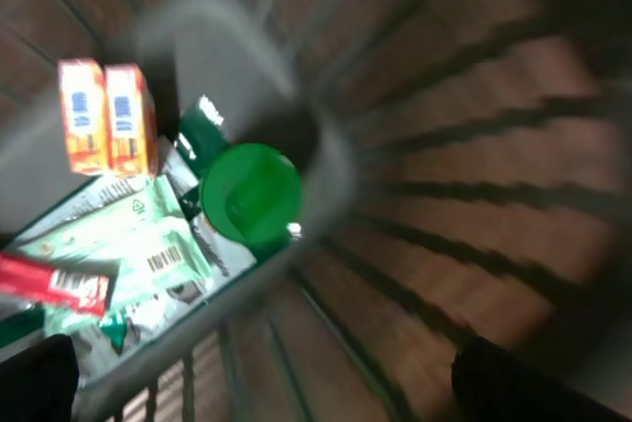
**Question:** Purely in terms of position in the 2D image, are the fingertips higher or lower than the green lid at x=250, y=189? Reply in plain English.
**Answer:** The fingertips are lower in the 2D image.

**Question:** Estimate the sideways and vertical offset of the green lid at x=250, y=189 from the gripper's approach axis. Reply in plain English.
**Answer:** To center the green lid at x=250, y=189 on the tool axis, the gripper moves 0.3in to the left and 1.6in down.

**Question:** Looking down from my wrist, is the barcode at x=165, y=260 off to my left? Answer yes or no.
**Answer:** Yes

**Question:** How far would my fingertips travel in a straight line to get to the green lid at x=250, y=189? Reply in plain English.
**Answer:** The distance from the fingertips to the green lid at x=250, y=189 is 7.8in.

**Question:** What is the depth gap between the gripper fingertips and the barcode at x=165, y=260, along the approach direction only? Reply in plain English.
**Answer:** The forward offset of the barcode at x=165, y=260 from the gripper's fingertips along the tool axis is 8.3in.

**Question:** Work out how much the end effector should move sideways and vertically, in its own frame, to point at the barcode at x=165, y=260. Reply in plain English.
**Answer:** To center the barcode at x=165, y=260 on the tool axis, the gripper moves 3.1in to the left and 4.3in down.

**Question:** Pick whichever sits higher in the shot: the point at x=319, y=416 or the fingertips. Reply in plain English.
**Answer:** The fingertips are higher in the shot.

